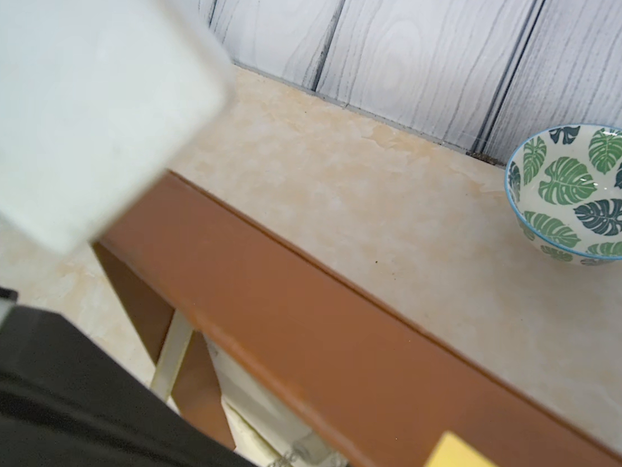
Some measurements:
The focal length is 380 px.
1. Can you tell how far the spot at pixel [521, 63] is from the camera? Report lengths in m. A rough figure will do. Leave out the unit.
0.30
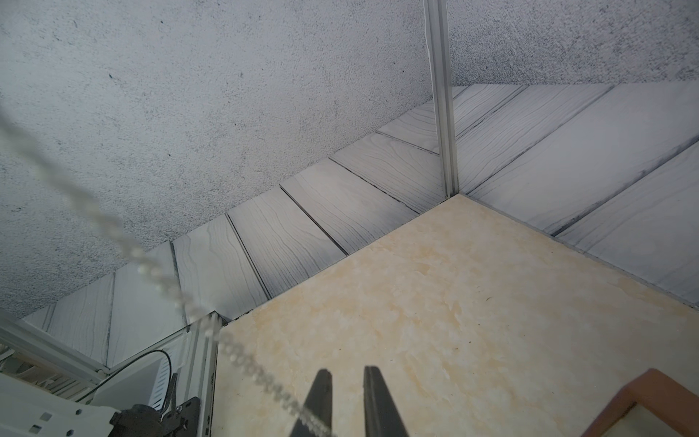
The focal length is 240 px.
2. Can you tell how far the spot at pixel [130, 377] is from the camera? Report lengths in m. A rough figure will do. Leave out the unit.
0.49
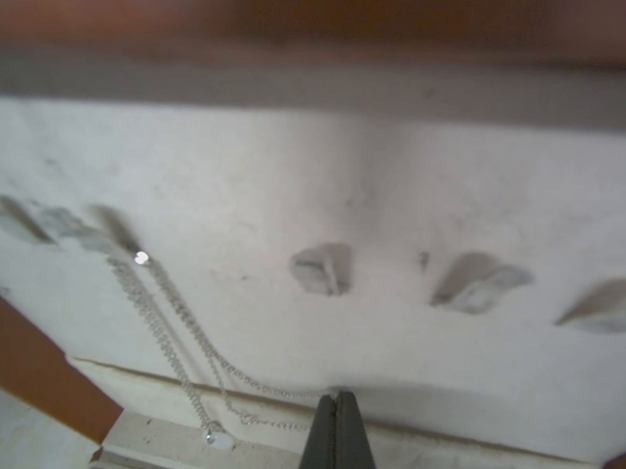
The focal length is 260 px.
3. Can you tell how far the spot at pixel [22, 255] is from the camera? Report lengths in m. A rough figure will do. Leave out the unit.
0.08
